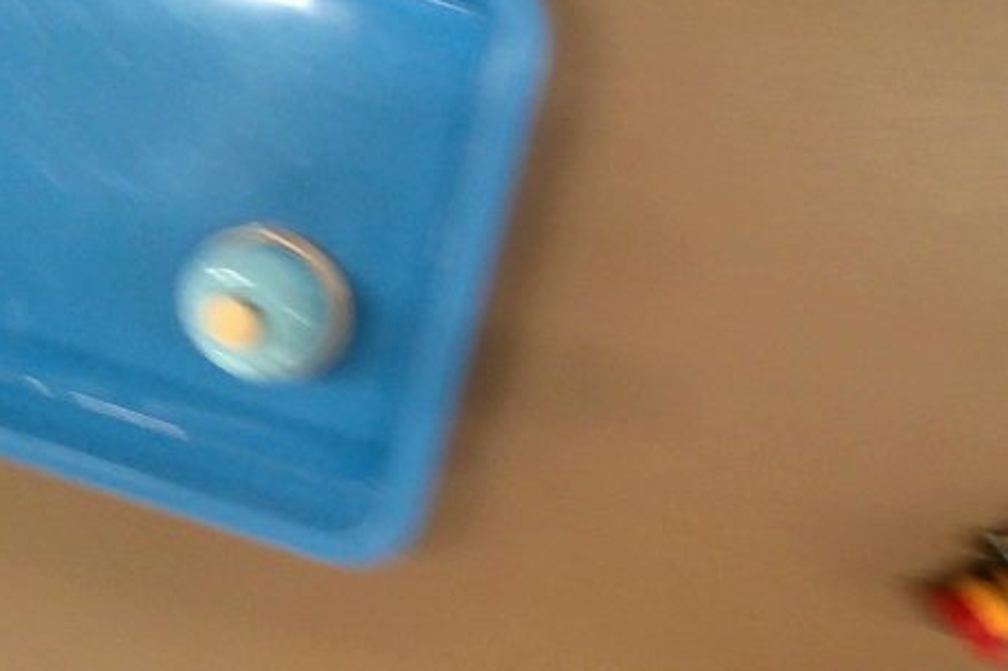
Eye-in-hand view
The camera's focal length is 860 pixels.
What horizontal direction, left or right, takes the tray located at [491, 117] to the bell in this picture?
Left.

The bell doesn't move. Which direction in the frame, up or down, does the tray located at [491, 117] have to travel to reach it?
Down.

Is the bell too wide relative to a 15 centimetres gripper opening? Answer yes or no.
No.

